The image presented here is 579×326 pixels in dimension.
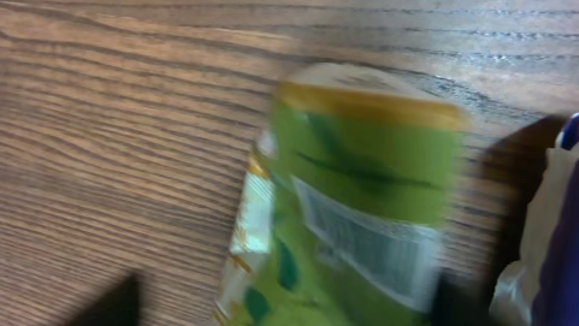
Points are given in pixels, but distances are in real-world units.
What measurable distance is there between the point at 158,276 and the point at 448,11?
0.504 ft

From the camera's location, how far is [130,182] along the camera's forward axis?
6.52 inches

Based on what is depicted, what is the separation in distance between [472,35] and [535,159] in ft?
0.150

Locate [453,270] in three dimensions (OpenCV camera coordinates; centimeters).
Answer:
(5.8, 3.8, 14.2)

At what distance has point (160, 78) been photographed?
156 mm

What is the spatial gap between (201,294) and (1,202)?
109 mm

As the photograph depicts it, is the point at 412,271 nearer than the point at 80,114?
Yes

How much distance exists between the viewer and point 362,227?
0.083m

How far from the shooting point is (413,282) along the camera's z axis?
8.4 centimetres

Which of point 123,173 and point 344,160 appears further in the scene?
point 123,173

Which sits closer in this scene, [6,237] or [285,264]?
[285,264]

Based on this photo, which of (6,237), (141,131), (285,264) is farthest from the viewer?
(6,237)

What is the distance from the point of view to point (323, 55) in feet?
0.460

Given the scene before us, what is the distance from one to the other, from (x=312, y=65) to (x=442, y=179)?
78 mm

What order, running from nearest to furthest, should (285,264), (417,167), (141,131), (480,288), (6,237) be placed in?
(417,167), (285,264), (480,288), (141,131), (6,237)

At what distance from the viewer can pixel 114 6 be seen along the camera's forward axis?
15.5 cm

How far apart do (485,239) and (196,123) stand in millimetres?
115

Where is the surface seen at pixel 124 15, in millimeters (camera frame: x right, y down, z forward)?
(-67, -60, 155)

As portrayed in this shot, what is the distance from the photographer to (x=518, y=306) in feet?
0.326

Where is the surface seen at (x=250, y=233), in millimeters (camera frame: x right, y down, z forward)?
(-12, 22, 121)

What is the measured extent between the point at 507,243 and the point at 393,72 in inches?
2.78

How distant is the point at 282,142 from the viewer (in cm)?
9.2

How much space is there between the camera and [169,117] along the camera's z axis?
15.7cm
